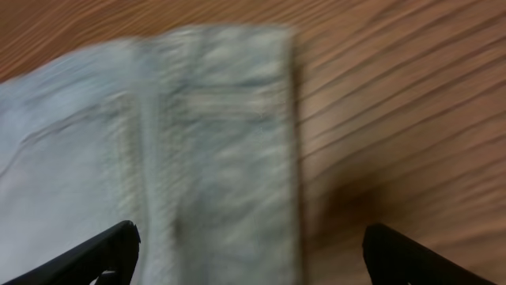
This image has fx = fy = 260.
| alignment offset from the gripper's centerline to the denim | 7.1 cm to the left / 1.0 cm up. |
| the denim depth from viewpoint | 17.4 cm. |
